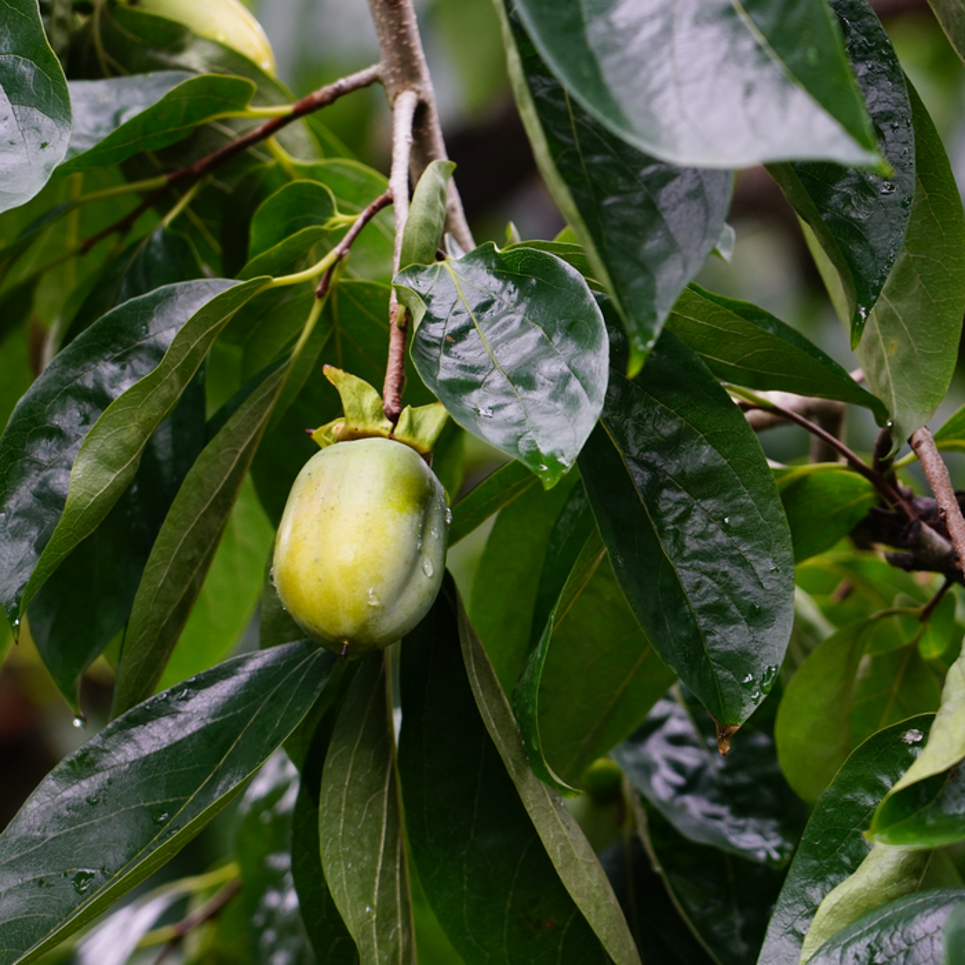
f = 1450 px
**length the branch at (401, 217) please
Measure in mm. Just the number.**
106

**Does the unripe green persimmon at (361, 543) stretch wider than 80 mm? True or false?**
False

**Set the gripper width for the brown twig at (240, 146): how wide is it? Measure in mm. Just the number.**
6

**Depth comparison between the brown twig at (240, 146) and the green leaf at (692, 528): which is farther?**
brown twig

